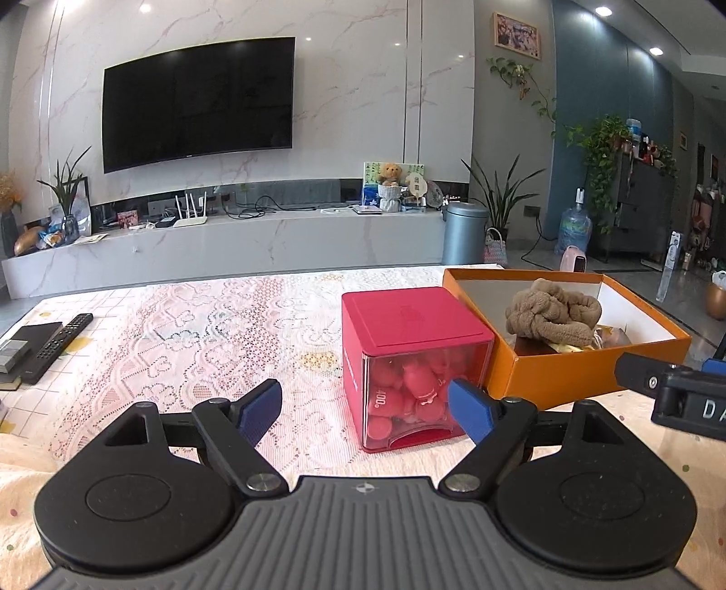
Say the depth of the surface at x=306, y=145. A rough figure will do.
About 1.8 m.
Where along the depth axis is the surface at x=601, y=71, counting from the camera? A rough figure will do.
About 1.8 m.
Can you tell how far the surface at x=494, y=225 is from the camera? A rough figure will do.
About 2.1 m.
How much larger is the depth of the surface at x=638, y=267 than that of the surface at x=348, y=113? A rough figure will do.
About 0.5 m.
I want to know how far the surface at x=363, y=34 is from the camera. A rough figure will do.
About 1.6 m.
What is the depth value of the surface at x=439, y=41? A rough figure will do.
About 1.7 m.
